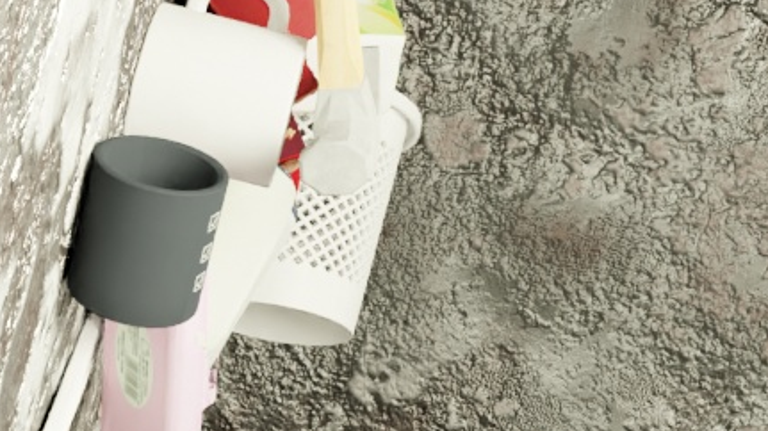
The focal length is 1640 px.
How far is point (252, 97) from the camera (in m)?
1.249
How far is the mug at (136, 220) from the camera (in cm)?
86.4
